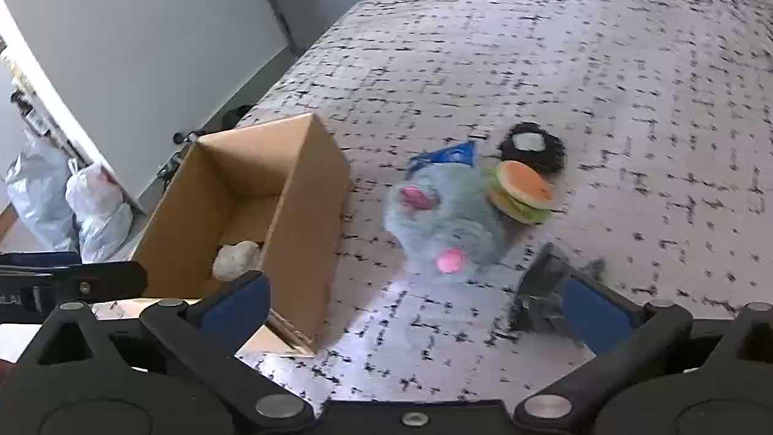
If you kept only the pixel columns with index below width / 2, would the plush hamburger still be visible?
no

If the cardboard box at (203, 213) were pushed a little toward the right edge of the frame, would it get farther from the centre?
no

